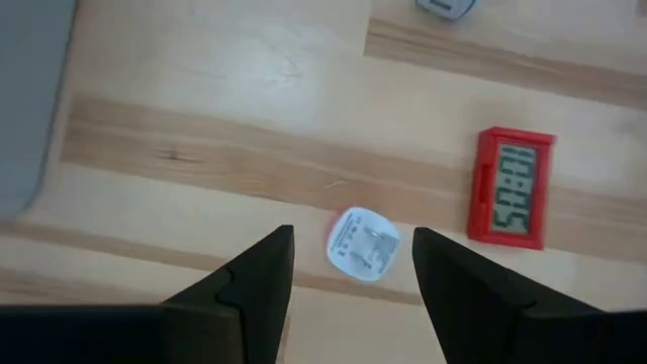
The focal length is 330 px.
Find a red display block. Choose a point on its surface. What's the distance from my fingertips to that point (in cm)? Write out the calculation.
Where the fingertips would meet: at (355, 240), depth: about 10.9 cm
Red display block: at (512, 188), depth: about 17.4 cm
Ahead = object depth - fingertip depth = 17.4 - 10.9 = 6.5 cm
Right of the fingertips: about 9.0 cm
Down from the fingertips: about -1.6 cm
Distance = sqrt(ahead^2 + right^2 + down^2) = sqrt(6.5^2 + 9.0^2 + (-1.6)^2) = 11.2 cm
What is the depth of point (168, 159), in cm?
17.6
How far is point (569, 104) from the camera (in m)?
0.193
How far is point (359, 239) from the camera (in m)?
0.146
